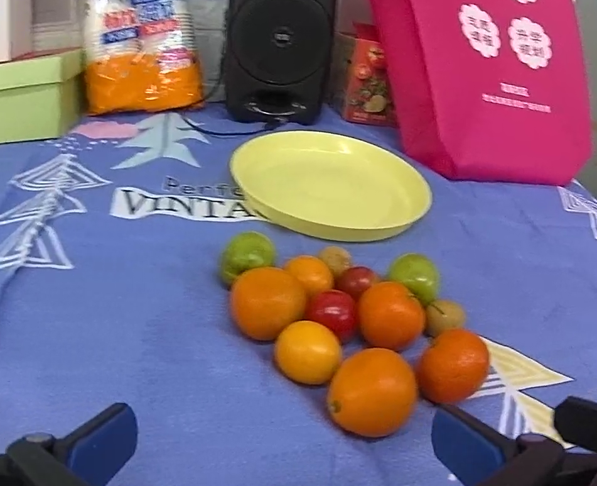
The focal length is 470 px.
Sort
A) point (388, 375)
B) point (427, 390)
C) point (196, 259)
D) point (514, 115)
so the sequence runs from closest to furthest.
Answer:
point (388, 375), point (427, 390), point (196, 259), point (514, 115)

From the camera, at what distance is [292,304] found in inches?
10.26

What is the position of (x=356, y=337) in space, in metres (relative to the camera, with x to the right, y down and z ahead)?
(0.035, 0.056, 0.276)

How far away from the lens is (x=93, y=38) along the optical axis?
1.610 feet

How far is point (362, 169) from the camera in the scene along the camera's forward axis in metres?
0.49

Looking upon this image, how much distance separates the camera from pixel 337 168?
1.586 feet

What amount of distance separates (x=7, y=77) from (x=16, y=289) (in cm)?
29.0

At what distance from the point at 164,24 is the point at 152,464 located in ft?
1.64

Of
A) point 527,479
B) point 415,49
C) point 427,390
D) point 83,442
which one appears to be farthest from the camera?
point 415,49

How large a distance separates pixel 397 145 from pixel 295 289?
1.115 feet

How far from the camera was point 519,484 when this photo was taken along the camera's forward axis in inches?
2.82

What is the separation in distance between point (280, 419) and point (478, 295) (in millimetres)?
191

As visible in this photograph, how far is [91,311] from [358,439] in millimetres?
170

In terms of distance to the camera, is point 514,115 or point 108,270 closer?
point 108,270

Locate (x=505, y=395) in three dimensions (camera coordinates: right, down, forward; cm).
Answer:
(12.0, 8.4, 24.2)

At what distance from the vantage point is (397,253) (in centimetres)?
37.1

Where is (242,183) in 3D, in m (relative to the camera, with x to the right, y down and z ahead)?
(-0.048, -0.052, 0.402)

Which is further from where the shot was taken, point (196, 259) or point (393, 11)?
point (393, 11)

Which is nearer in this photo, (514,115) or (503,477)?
(503,477)

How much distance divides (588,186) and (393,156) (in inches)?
27.45

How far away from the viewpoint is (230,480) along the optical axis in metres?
0.18

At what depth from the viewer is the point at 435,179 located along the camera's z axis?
1.622ft

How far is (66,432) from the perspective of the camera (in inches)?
7.42
